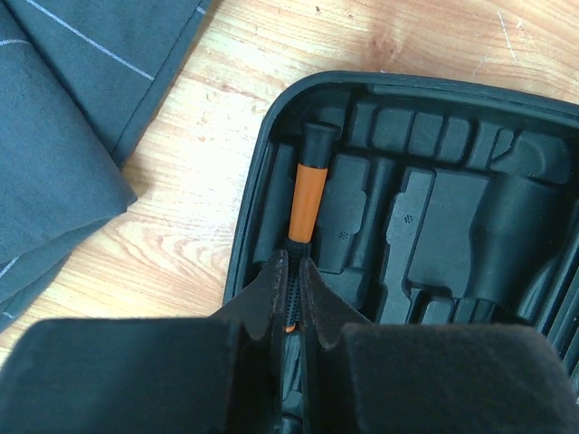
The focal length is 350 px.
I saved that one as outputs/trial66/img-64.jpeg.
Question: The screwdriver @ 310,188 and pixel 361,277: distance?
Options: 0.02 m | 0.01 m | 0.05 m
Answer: 0.05 m

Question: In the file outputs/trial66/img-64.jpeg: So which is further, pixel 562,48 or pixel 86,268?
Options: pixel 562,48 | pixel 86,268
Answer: pixel 86,268

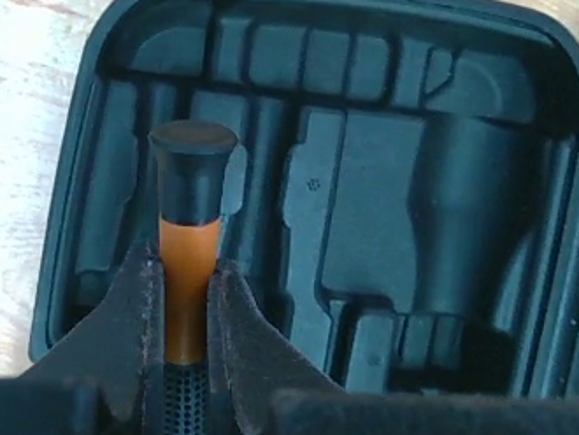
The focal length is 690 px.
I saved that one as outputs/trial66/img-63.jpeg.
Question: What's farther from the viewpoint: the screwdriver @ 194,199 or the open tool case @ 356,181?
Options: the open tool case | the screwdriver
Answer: the open tool case

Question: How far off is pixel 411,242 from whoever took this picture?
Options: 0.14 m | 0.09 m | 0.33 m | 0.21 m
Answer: 0.21 m

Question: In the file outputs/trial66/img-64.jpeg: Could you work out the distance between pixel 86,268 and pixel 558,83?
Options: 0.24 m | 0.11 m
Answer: 0.24 m

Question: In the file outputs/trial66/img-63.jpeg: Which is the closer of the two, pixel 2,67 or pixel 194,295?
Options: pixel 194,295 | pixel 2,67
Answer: pixel 194,295

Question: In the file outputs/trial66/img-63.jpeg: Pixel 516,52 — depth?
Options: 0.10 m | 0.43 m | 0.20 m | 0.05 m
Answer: 0.20 m

